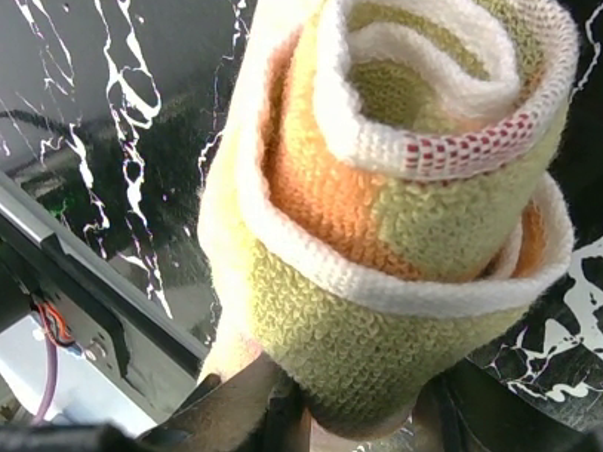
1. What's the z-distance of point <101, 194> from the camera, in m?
0.268 meters
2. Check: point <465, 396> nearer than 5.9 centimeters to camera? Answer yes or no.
No
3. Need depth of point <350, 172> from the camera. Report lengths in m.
0.078 meters
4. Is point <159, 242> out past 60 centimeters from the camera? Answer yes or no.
No
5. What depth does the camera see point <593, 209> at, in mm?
109 millimeters
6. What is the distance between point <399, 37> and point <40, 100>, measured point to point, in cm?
20.6 centimeters
